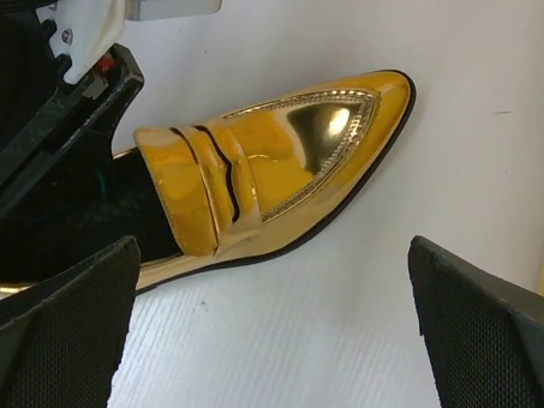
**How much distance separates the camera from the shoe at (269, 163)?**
28 centimeters

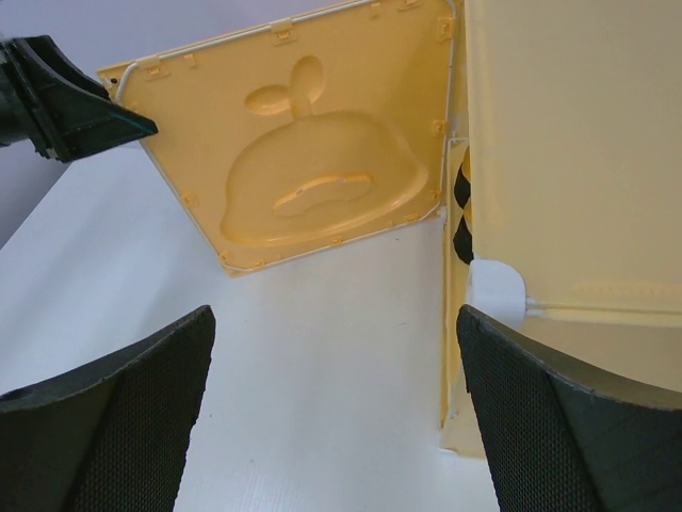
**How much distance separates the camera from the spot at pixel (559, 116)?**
25 centimeters

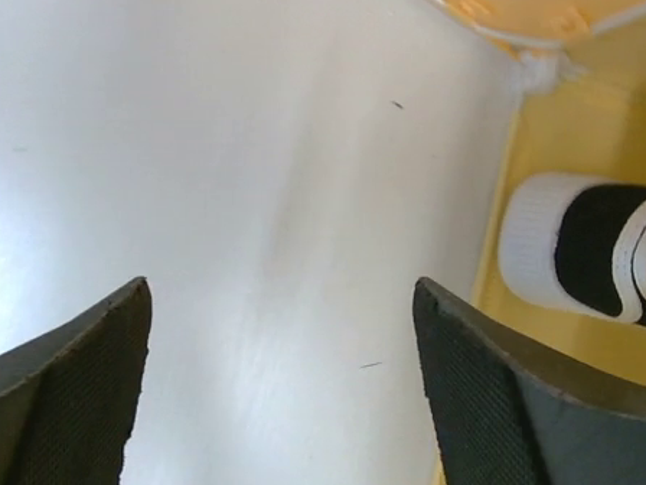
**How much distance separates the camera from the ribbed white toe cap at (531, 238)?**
30 centimeters

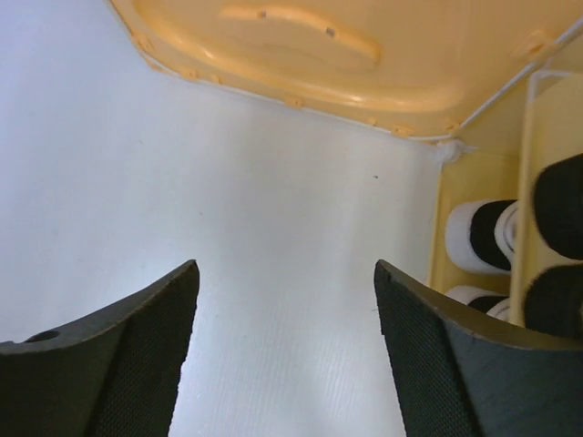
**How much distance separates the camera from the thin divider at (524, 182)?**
23 centimeters

